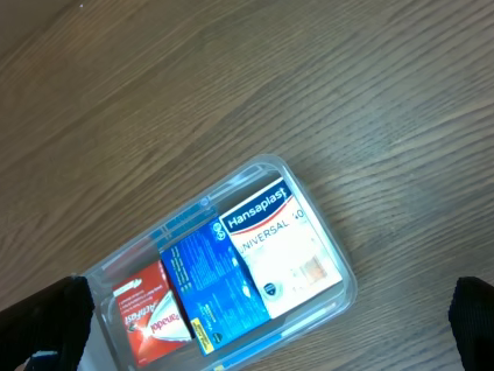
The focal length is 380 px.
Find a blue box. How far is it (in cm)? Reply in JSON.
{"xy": [207, 272], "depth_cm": 37.3}
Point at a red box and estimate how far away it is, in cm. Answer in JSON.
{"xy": [159, 335], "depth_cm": 38.6}
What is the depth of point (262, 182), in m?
0.36
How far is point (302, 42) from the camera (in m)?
0.40
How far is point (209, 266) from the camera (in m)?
0.37
